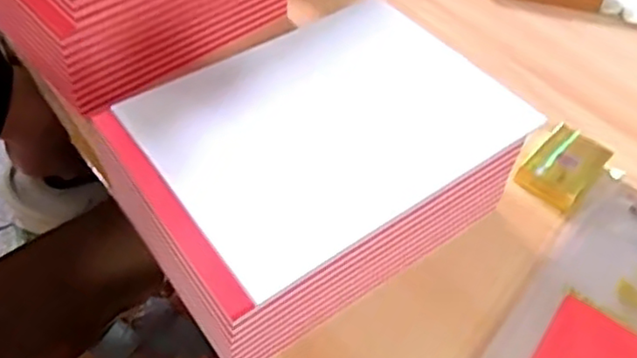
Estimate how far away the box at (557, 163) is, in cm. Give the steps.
Edges: (585, 136), (539, 199)
True span ≈ 7.6 cm
Span in the image = √((585 − 539)² + (199 − 136)²) = 78 px
Focal length ≈ 630 px
Depth = focal length × true span ÷ span in the image = 630 × 7.6 ÷ 78 = 61.4 cm
